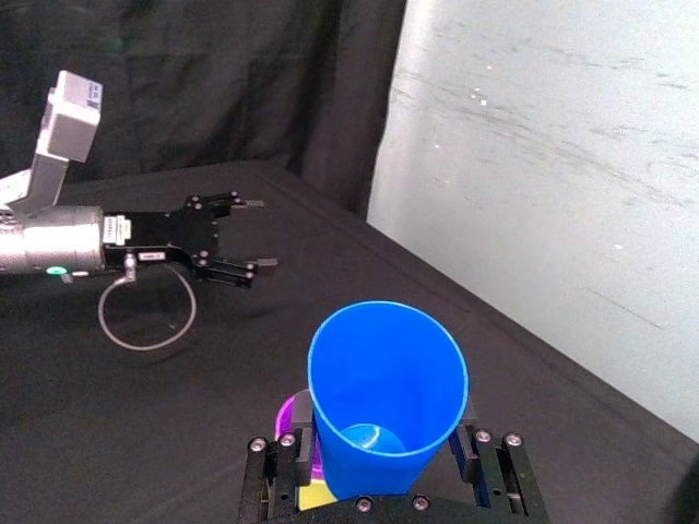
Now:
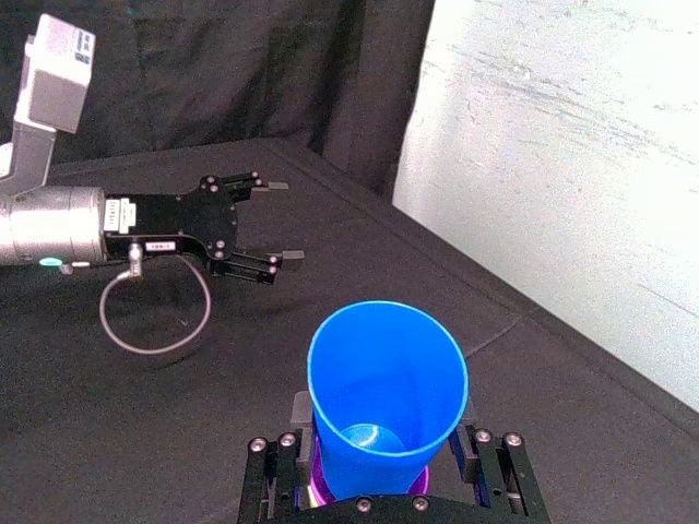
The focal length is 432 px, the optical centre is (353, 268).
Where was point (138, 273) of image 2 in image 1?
[132, 279]
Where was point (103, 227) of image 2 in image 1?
[102, 240]
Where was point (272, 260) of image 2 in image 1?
[249, 267]
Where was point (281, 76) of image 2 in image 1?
[260, 104]
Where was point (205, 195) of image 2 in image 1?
[191, 212]
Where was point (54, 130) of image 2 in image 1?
[67, 160]
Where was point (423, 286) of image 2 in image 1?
[388, 292]
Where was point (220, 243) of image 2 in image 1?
[203, 253]
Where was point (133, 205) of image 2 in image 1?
[128, 221]
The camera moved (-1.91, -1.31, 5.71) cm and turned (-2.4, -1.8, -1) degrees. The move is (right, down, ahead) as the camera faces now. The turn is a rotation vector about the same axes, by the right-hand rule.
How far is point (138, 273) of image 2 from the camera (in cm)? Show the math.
In image 1: (132, 279)
Lens distortion: small
With the camera's turn undone = (132, 279) rotated by (2.4, 1.8, 1) degrees = (149, 257)
Parallax in y = 257 - 273 = -16 px
Pixels from centre = 257 - 268 = -11 px
Depth = (focal length × move down - pixels from centre × move ahead) / parallax = (432 × (-1.31) - (-11) × 5.71) / (-16) = (-565.92 - (-62.81)) / (-16) = -503.11 / (-16) = 31.4 cm
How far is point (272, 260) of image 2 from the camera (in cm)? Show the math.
In image 1: (249, 267)
Lens distortion: small
With the camera's turn undone = (249, 267) rotated by (2.4, 1.8, 1) degrees = (263, 247)
Parallax in y = 247 - 260 = -13 px
Pixels from centre = 247 - 268 = -21 px
Depth = (focal length × move down - pixels from centre × move ahead) / parallax = (432 × (-1.31) - (-21) × 5.71) / (-13) = (-565.92 - (-119.91)) / (-13) = -446.01 / (-13) = 34.3 cm
